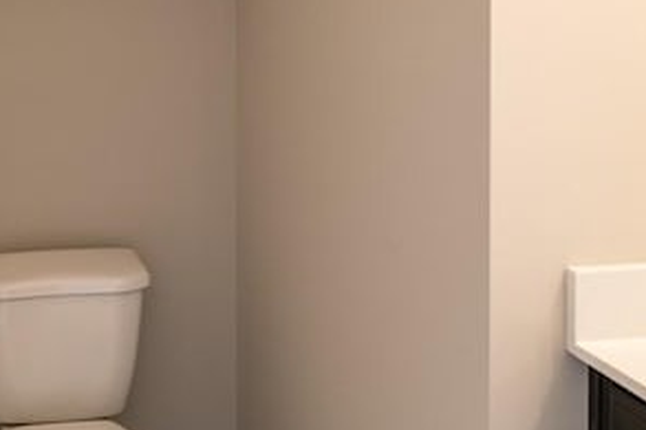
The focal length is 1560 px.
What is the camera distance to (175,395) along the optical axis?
3703 millimetres

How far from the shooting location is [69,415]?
3.35 metres

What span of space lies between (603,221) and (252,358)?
5.22ft

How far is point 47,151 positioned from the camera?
3.53m

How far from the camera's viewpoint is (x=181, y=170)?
3.61 metres

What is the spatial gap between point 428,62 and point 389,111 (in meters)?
0.20

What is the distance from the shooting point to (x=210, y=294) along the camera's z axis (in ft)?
12.1

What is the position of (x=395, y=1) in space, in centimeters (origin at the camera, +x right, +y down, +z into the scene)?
(11, -33, 238)

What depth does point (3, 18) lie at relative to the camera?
3.48 m

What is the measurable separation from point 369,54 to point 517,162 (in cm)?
57

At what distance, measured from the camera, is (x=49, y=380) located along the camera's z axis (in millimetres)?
3293

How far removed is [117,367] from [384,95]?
1162 mm

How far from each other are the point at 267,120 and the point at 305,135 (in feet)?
1.09

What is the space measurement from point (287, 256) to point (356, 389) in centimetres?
55

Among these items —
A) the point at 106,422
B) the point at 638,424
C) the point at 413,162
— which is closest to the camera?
the point at 638,424

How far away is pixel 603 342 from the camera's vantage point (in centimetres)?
204

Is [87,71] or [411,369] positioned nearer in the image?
[411,369]

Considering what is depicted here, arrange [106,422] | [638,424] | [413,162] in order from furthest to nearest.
1. [106,422]
2. [413,162]
3. [638,424]

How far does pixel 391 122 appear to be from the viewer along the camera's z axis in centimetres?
242

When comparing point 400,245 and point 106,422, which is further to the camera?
point 106,422

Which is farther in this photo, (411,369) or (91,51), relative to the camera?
(91,51)

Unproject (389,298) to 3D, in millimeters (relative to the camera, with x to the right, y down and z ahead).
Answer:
(104, 132, 2448)

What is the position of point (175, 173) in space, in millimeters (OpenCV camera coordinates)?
(-343, -97, 3609)
